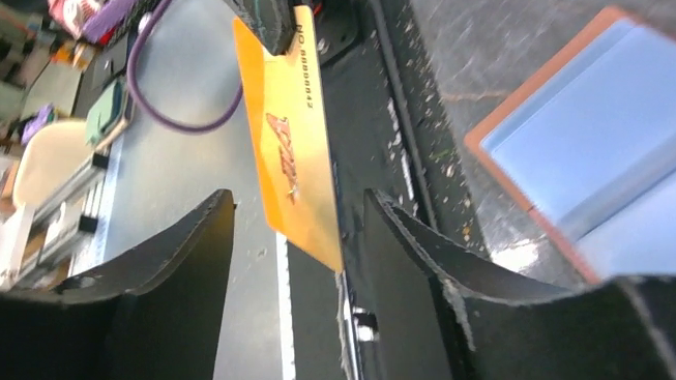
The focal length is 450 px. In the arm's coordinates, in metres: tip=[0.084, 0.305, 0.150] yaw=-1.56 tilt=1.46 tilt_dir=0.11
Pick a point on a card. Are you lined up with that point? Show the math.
Card: pixel (295, 154)
Spot straight below the gripper: (300, 197)
Offset right in the picture ~ 0.005 m
Offset up in the picture ~ 0.011 m
Picture right, in the arm's axes = (cos(yaw), sin(yaw)) = (cos(-1.56), sin(-1.56)) = (0.011, -1.000)
Picture up, in the arm's axes = (-sin(yaw), cos(yaw)) = (1.000, 0.011)
Move = offset right * picture right + offset up * picture up = 0.005 * (0.011, -1.000) + 0.011 * (1.000, 0.011) = (0.011, -0.005) m
New position = tip + move = (0.084, 0.305) + (0.011, -0.005) = (0.095, 0.300) m
Distance to move = sqrt(0.011**2 + (-0.005)**2) = 0.012 m
Lined up (within 0.02 m)? 0.012 < 0.02, so yes
